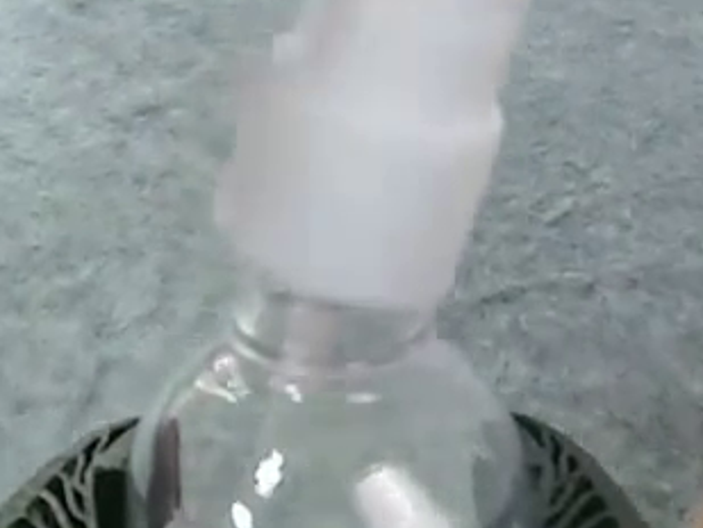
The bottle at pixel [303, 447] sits 10.5 centimetres from the camera.
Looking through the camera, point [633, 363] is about 31.1 centimetres away.
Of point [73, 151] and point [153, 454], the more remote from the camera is point [73, 151].
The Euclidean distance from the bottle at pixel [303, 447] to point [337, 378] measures 0.8 centimetres.
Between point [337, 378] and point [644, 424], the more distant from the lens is point [644, 424].
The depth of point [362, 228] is 9.3 centimetres.
